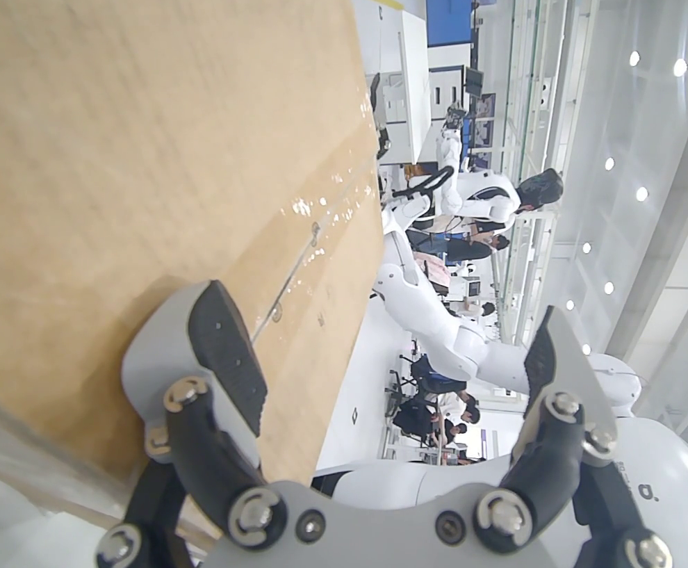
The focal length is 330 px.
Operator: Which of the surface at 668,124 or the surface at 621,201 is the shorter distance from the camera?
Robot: The surface at 668,124 is closer.
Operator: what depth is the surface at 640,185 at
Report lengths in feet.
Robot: About 19.9 ft.
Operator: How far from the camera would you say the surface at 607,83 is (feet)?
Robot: The depth is 20.3 ft.
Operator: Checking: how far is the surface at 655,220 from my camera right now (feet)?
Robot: It's 19.6 ft away.
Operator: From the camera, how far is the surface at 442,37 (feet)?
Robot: 21.3 ft from the camera.
